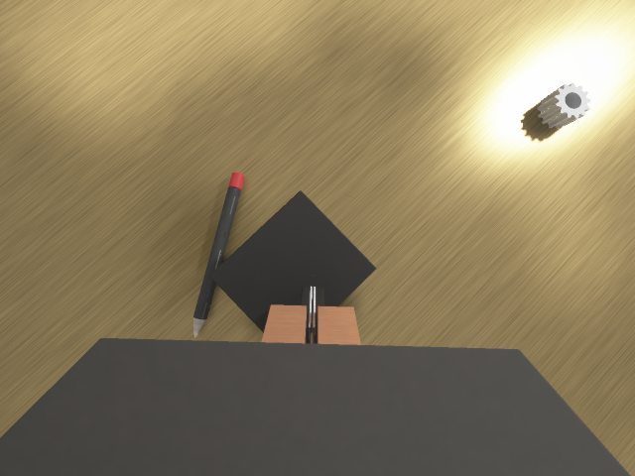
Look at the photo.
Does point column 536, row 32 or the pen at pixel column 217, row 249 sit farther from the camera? point column 536, row 32
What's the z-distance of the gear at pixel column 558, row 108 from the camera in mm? 219 millimeters
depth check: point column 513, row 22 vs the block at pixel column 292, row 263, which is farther point column 513, row 22
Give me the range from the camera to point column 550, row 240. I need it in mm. 224 millimeters
